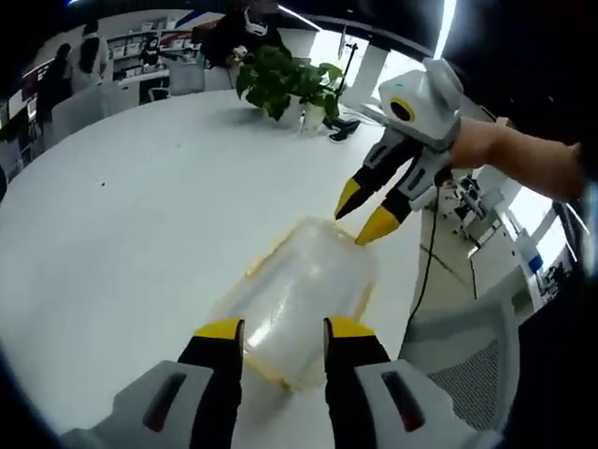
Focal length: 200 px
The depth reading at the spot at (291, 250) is 0.288 m.
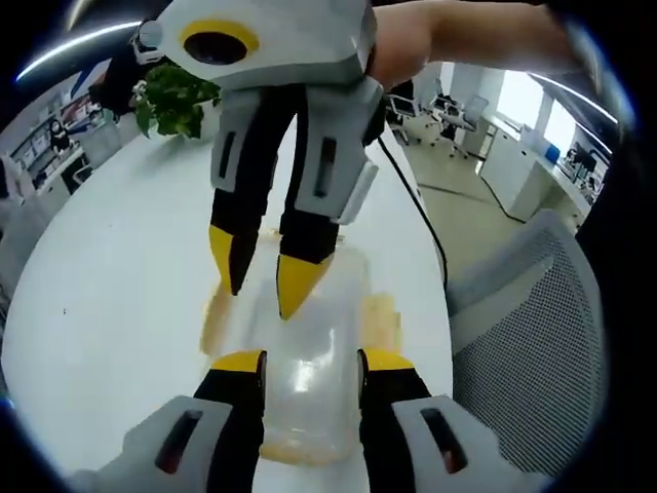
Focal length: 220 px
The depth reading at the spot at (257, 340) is 0.199 m.
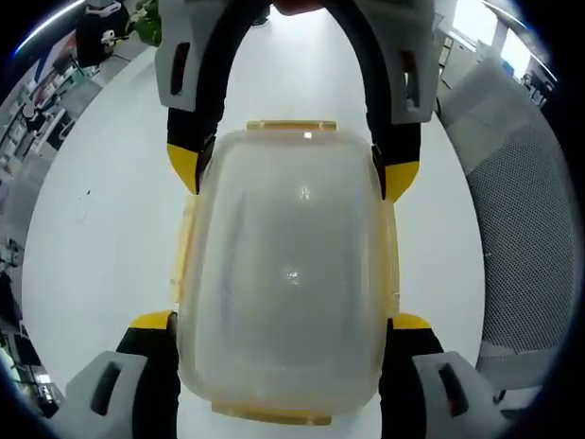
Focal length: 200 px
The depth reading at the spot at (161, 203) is 0.187 m.
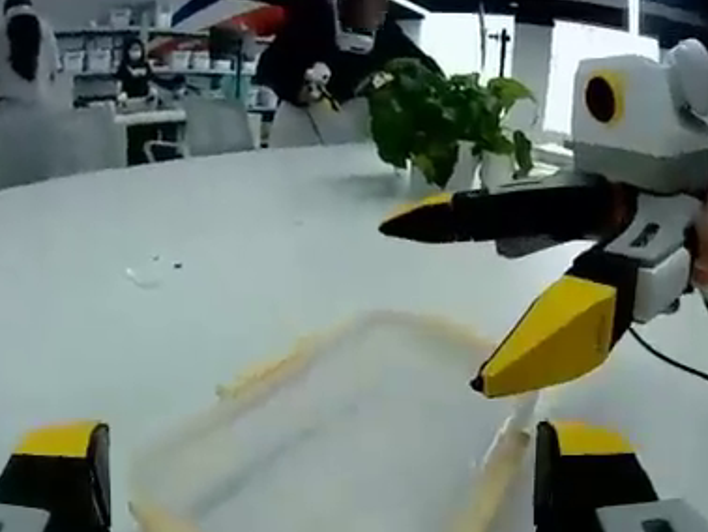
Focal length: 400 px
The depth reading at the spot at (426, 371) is 0.290 m.
